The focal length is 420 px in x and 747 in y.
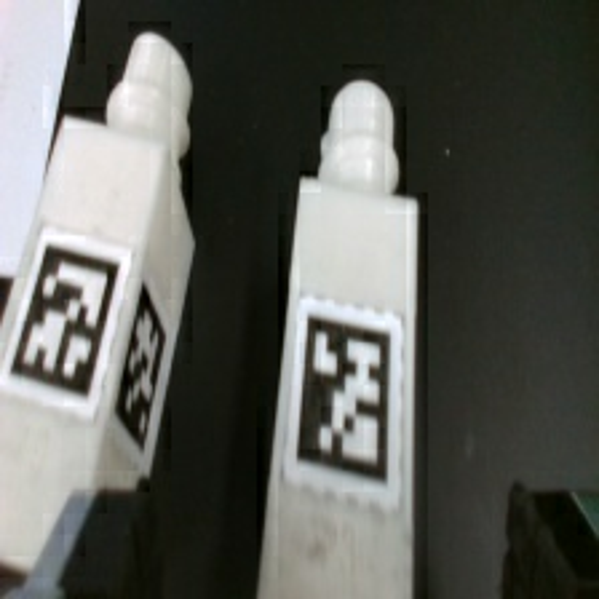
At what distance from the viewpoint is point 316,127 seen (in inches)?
6.04

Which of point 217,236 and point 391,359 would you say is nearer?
point 391,359

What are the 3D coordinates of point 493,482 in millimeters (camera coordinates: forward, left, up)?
(121, -54, -30)

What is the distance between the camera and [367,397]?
95 millimetres

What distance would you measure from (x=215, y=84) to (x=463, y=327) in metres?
0.101

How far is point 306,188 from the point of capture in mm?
110

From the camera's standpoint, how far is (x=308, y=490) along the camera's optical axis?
0.090 m

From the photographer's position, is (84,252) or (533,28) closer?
(84,252)

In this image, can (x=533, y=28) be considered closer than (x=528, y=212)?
No

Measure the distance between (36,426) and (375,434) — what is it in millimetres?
74

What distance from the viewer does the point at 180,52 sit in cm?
16.3

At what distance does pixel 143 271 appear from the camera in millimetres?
105

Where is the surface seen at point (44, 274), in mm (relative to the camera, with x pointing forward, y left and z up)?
(103, 63, 3)

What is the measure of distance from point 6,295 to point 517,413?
16.0cm

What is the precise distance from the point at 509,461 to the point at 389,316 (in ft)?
0.168

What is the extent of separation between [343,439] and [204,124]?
0.092 metres

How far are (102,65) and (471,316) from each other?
142 millimetres

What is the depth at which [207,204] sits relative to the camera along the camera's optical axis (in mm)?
144

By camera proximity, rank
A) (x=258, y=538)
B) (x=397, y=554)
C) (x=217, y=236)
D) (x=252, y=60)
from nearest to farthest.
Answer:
(x=397, y=554) → (x=258, y=538) → (x=217, y=236) → (x=252, y=60)

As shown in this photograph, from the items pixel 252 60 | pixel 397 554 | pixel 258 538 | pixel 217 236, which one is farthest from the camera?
pixel 252 60

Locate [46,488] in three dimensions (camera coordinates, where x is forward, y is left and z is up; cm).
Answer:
(8.9, 5.4, -2.3)

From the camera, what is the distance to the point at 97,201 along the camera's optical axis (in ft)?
0.355

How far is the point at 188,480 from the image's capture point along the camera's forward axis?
0.120 meters
